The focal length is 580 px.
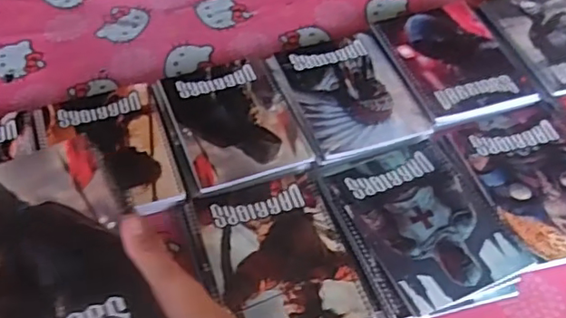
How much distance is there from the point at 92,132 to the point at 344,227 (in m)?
0.344

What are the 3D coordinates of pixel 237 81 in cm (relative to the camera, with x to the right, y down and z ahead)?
(-6.6, -10.4, 81.2)

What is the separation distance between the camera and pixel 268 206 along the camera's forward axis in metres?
0.681

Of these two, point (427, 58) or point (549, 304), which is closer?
point (549, 304)

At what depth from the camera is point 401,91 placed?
0.810 m

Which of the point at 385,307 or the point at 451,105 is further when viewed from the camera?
the point at 451,105

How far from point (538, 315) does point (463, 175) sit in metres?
0.179

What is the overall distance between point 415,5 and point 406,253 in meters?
0.479

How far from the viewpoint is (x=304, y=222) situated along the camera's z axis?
0.667 m

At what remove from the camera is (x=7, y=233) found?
16.28 inches

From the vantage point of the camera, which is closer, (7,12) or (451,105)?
(451,105)

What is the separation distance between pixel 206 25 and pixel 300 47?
16.2 cm

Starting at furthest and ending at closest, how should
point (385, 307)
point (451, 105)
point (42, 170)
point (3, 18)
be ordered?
point (3, 18)
point (451, 105)
point (385, 307)
point (42, 170)

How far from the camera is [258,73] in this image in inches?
32.39

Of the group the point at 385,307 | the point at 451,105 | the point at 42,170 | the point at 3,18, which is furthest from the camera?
the point at 3,18

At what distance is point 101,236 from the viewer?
414 millimetres

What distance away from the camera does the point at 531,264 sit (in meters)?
0.643

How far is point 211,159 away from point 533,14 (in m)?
0.538

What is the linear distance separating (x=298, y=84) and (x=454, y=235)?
292 millimetres

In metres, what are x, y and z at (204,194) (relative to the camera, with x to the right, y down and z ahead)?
(-0.096, 0.043, 0.689)

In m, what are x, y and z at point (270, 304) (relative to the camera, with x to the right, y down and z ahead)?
(-0.014, 0.154, 0.599)

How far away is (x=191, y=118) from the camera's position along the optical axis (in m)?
0.763

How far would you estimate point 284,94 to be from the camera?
2.616ft
